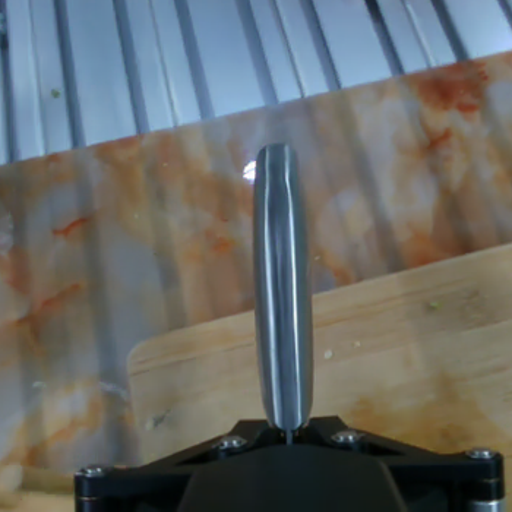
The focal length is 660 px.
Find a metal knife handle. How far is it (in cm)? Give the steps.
Position in the image: (281, 249)
Opposite edges: (255, 292), (309, 290)
Size in pixels = sqrt((309 - 255)**2 + (292 - 290)**2) = 54 px
Real size ~ 1.3 cm
Depth = focal length * real size / size in pixels = 660 * 1.3 / 54 = 15.9 cm
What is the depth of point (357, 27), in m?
0.425
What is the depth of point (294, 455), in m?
0.126
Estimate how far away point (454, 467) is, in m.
0.122
